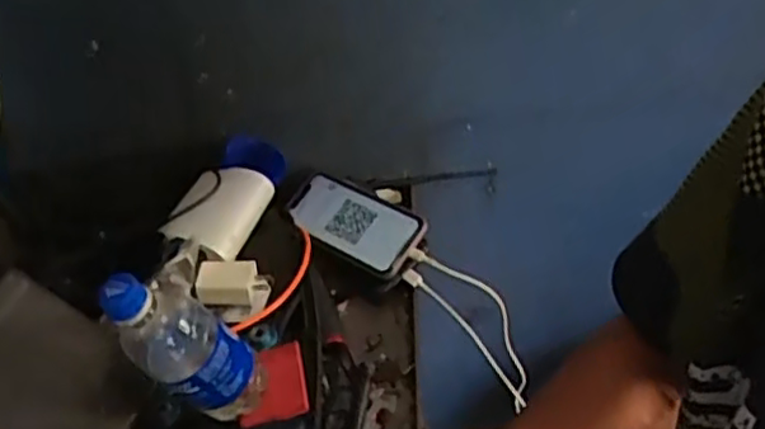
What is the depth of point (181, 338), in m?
0.58
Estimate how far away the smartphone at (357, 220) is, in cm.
83.5
